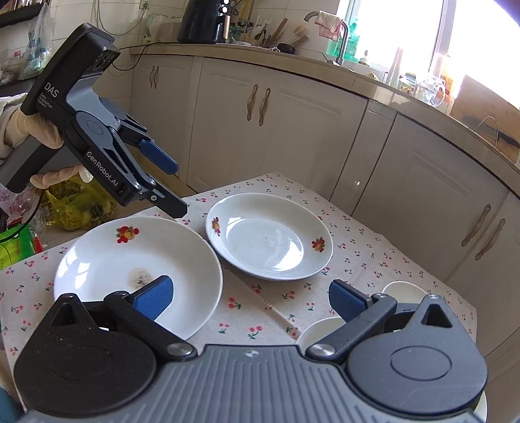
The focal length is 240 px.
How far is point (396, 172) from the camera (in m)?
0.57
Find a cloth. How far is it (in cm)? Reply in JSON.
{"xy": [331, 28], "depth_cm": 75.0}
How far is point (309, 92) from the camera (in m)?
0.65
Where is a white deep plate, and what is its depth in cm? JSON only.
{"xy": [266, 235], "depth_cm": 36.9}
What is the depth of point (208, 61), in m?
0.86
